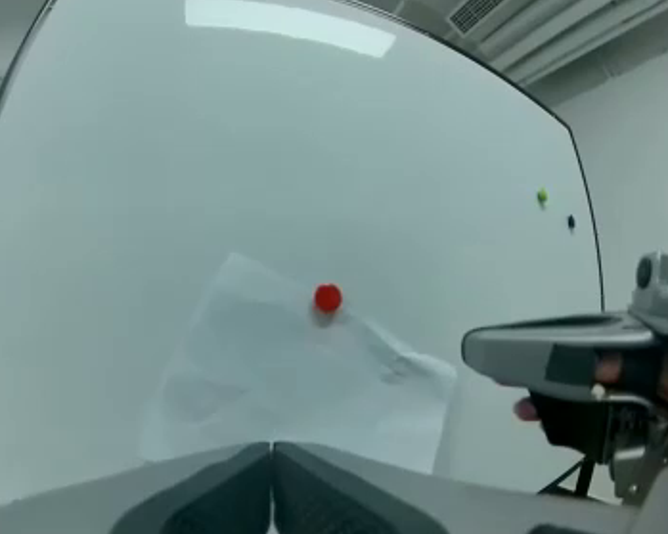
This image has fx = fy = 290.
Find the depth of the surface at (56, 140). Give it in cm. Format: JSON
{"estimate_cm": 20.1}
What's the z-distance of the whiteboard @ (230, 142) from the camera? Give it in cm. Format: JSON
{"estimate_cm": 28.3}
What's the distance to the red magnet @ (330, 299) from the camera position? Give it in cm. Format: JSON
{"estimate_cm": 28.7}
